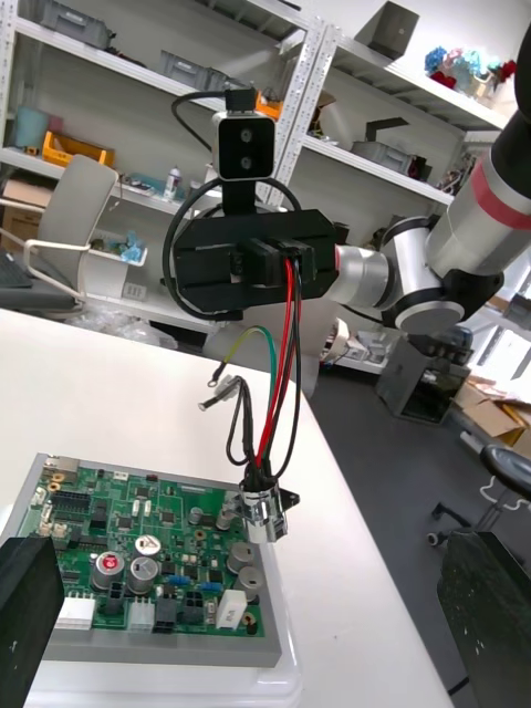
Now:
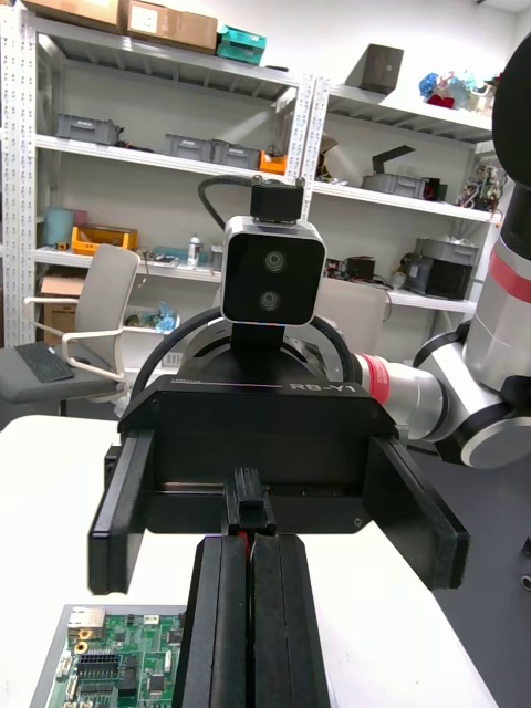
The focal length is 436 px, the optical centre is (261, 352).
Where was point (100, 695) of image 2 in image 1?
[72, 523]
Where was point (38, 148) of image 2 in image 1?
[17, 34]
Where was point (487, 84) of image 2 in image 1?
[490, 72]
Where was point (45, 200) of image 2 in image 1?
[18, 96]
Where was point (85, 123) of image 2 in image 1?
[75, 17]
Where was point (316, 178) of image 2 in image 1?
[309, 132]
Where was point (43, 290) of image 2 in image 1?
[6, 193]
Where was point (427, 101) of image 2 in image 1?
[430, 76]
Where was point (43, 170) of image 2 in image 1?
[20, 62]
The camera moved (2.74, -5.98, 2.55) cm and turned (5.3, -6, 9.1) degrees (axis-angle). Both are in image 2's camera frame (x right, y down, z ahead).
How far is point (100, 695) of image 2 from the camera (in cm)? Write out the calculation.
Same point in image 1: (72, 523)
Lens distortion: too large to triangulate
Depth ≈ 29.4 cm
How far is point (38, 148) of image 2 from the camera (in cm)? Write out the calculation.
Same point in image 1: (17, 34)
Lens distortion: too large to triangulate
Depth ≈ 221.7 cm
